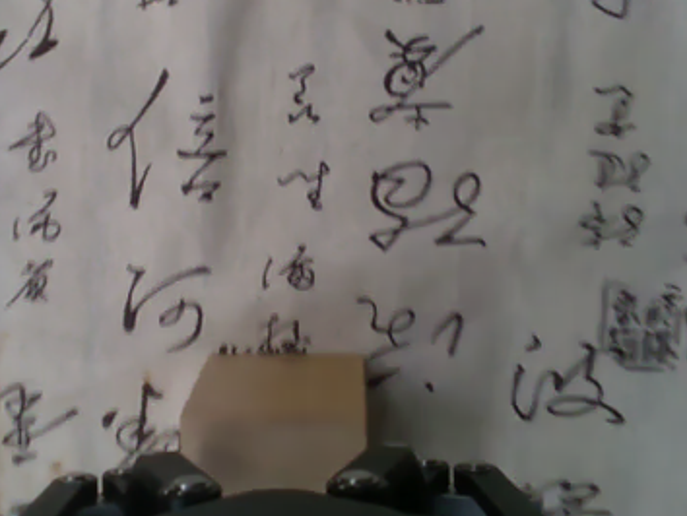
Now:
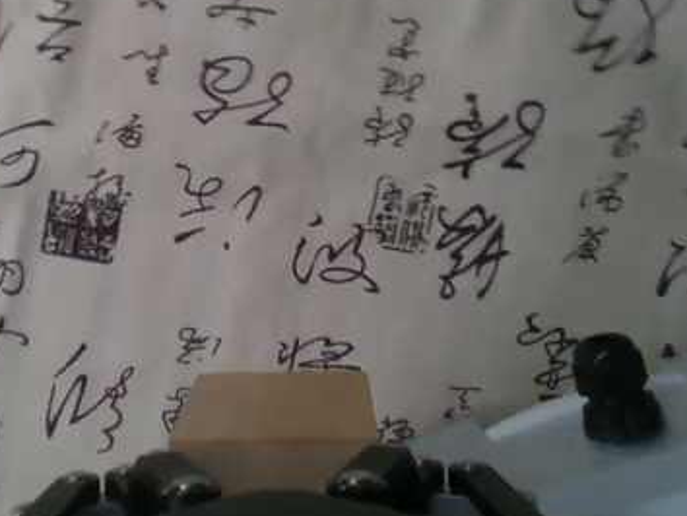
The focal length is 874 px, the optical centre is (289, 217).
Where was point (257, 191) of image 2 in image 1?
[457, 319]
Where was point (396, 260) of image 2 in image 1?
[642, 382]
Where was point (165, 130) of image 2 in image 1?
[340, 262]
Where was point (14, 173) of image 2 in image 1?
[179, 333]
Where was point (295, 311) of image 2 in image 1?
[522, 454]
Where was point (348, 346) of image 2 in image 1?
[592, 488]
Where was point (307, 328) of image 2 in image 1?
[539, 473]
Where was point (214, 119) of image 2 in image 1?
[395, 242]
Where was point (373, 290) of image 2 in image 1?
[617, 420]
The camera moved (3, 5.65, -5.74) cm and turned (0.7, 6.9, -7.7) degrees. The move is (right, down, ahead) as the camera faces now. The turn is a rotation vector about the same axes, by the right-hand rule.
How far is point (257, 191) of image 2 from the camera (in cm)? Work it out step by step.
Same point in image 1: (457, 319)
Lens distortion: small
With the camera's turn undone = (457, 319) rotated by (-0.7, -6.9, 7.7) degrees = (335, 343)
Parallax in y = 343 - 191 = 152 px
Pixels from centre = 343 - 217 = 126 px
Depth = (focal length · move down - pixels from centre · move ahead) / parallax = (874 · 5.65 - 126 · (-5.74)) / 152 = (4938.1 - (-723.24)) / 152 = 5661.34 / 152 = 37.2 cm
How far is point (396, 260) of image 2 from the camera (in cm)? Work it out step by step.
Same point in image 1: (642, 382)
Lens distortion: small
With the camera's turn undone = (642, 382) rotated by (-0.7, -6.9, 7.7) degrees = (501, 424)
Parallax in y = 424 - 260 = 164 px
Pixels from centre = 424 - 217 = 207 px
Depth = (focal length · move down - pixels from centre · move ahead) / parallax = (874 · 5.65 - 207 · (-5.74)) / 164 = (4938.1 - (-1188.18)) / 164 = 6126.28 / 164 = 37.4 cm
